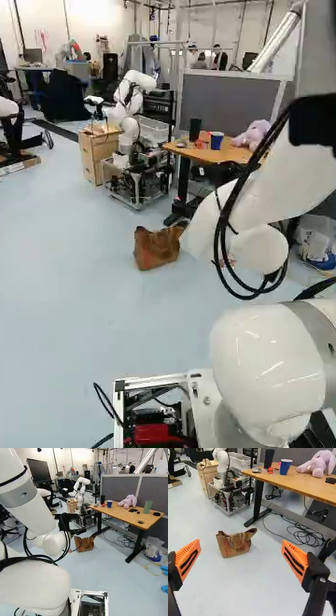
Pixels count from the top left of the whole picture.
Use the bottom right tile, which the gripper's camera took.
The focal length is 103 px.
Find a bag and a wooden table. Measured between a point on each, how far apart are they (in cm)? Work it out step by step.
Bag: at (234, 545), depth ≈ 97.6 cm
Wooden table: at (294, 486), depth ≈ 73.7 cm
Offset in the image plane ≈ 65.5 cm
Depth offset = 97.6 - 73.7 = 23.9 cm
Straight-line distance = √(offset in the image plane² + depth offset²) = √(65.5² + 23.9²) = 69.7 cm
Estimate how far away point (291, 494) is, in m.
1.337
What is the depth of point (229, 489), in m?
1.343
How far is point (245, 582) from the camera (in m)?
0.883
